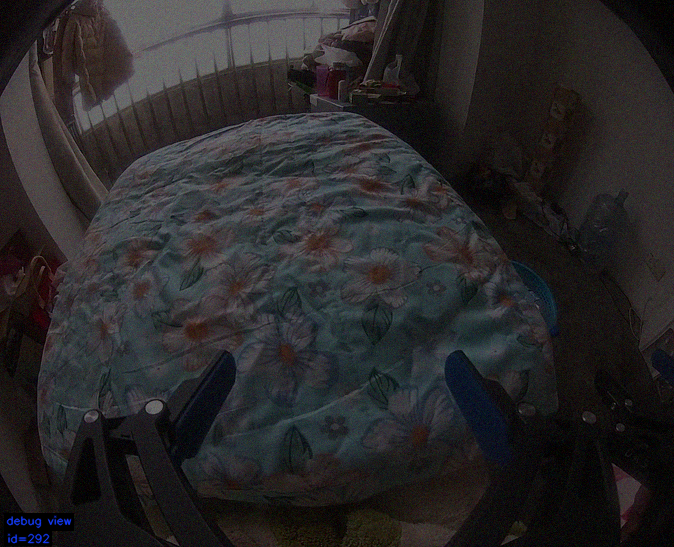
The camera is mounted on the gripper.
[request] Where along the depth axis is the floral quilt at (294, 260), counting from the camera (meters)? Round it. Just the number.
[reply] 0.23
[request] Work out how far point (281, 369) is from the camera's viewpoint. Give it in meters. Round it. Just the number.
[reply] 0.18
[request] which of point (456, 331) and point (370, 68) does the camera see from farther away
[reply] point (370, 68)
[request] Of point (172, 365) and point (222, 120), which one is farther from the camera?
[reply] point (222, 120)
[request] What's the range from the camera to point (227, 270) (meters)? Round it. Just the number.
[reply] 0.22
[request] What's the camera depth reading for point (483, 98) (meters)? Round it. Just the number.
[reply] 0.92
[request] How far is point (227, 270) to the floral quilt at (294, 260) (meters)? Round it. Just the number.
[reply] 0.06
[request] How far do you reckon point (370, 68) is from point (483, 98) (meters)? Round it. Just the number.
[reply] 0.61
